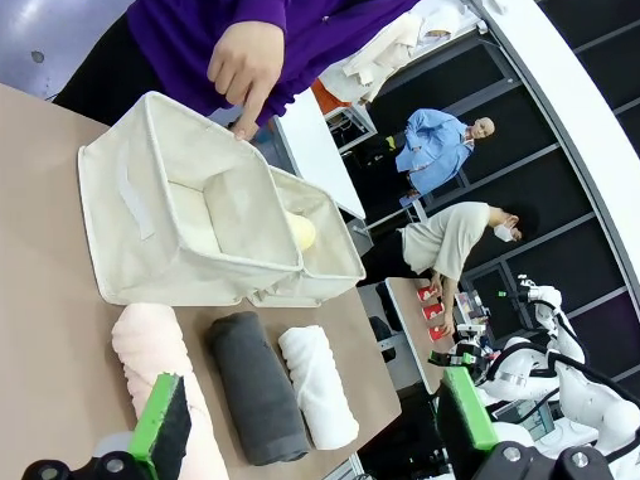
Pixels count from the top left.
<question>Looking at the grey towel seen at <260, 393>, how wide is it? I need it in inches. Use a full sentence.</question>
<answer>For the grey towel seen at <260, 393>, the width is 3in.</answer>
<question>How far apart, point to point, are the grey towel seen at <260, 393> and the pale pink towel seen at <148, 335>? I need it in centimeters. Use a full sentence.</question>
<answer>Between the grey towel seen at <260, 393> and the pale pink towel seen at <148, 335>, the distance is 19cm.</answer>
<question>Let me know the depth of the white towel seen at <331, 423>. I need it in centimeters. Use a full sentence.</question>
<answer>In this image, the depth of the white towel seen at <331, 423> is roughly 70cm.</answer>
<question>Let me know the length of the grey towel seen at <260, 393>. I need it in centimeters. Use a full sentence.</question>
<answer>Based on the photo, the length of the grey towel seen at <260, 393> is estimated at 20cm.</answer>
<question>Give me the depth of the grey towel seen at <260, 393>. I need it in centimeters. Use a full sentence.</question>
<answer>The grey towel seen at <260, 393> appears at a camera distance of 56cm.</answer>
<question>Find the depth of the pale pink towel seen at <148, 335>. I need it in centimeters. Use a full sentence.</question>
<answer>In this image, the depth of the pale pink towel seen at <148, 335> is roughly 44cm.</answer>
